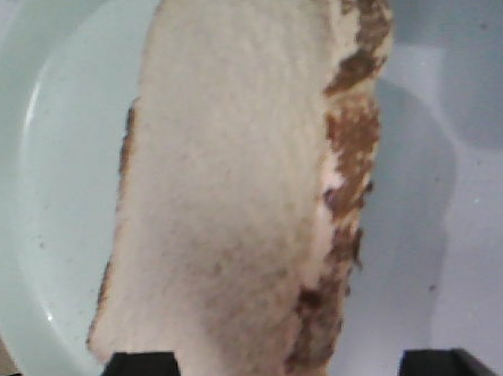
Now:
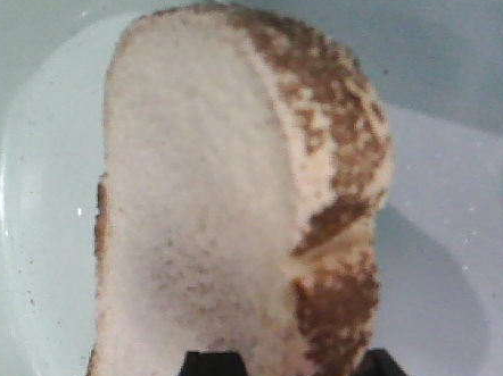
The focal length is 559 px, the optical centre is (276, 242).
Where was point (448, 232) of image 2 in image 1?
[397, 130]
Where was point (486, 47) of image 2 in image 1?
out of view
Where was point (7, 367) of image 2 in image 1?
[17, 304]
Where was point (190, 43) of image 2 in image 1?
out of view
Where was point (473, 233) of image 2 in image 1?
[417, 128]
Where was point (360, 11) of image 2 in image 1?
out of view
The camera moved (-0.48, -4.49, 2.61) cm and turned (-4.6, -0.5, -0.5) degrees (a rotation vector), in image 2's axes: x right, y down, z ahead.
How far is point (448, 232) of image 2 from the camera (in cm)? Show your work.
In image 1: (397, 130)
Lens distortion: small
Without the rotation = (397, 130) rotated by (4.6, 0.5, 0.5) degrees = (406, 83)
Parallax in y = 83 - 232 = -149 px
Pixels from centre = 83 - 242 = -159 px
Depth = (focal length * move down - pixels from centre * move ahead) / parallax = (559 * (-4.49) - (-159) * 2.61) / (-149) = (-2509.91 - (-414.99)) / (-149) = -2094.92 / (-149) = 14.1 cm
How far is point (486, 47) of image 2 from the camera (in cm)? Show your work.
In image 1: out of view, so can't triangulate
Depth by eye ~ 13.4 cm
